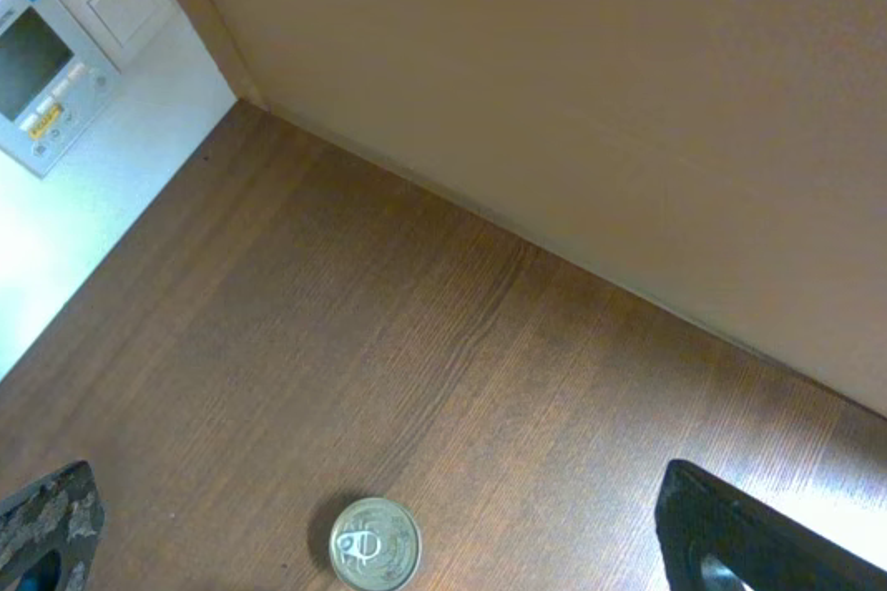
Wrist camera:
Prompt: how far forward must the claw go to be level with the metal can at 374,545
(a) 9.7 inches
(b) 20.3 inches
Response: (a)

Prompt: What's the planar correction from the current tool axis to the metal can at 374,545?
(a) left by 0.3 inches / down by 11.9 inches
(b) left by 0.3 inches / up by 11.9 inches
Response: (a)

